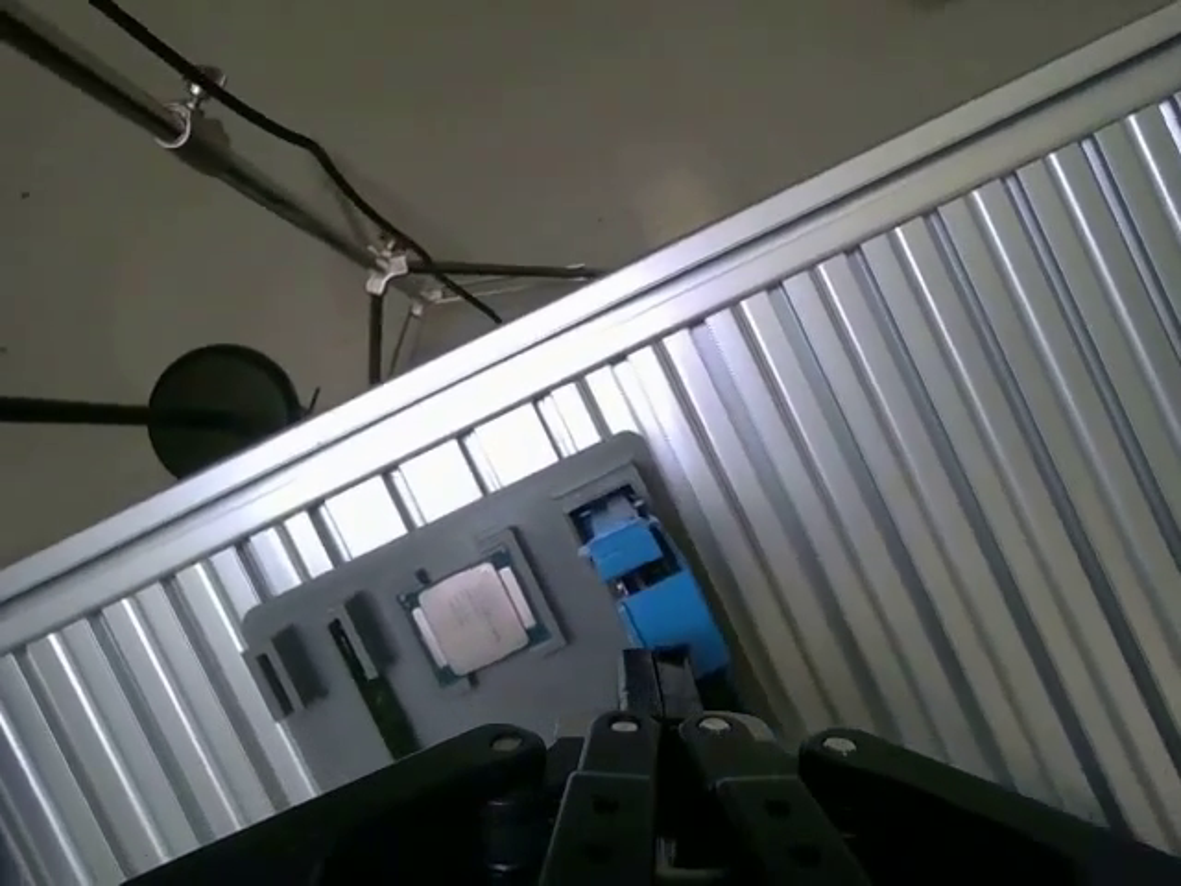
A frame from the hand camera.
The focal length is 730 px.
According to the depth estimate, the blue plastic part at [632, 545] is 200 mm from the camera.
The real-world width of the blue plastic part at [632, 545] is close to 18 mm.
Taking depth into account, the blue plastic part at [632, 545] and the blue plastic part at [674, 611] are 24 mm apart.
